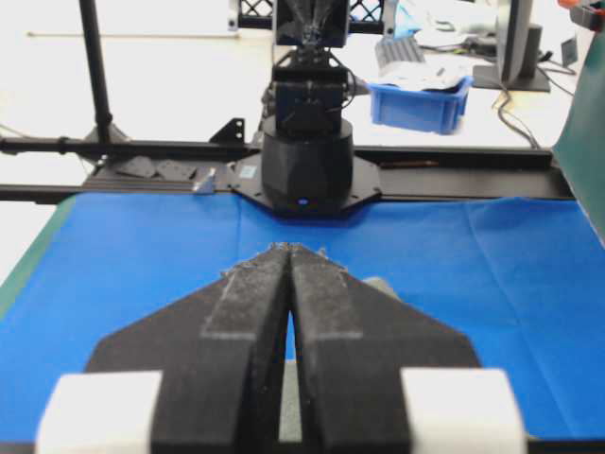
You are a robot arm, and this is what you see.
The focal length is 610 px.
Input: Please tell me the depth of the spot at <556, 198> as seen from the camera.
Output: Approximately 78.4 centimeters.
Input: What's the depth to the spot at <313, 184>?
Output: Roughly 70.5 centimeters.
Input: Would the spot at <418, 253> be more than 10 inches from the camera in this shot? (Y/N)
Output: Y
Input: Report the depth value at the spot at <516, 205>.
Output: Its depth is about 74.7 centimeters.
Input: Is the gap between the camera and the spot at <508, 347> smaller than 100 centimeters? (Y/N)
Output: Y
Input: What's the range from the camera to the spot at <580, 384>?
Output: Depth: 52.9 centimeters.
